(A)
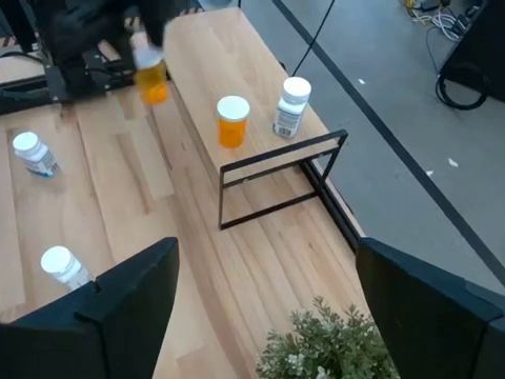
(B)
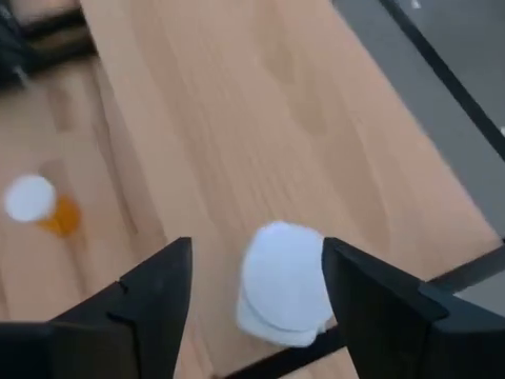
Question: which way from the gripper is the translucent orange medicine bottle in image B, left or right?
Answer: left

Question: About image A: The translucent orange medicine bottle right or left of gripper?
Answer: left

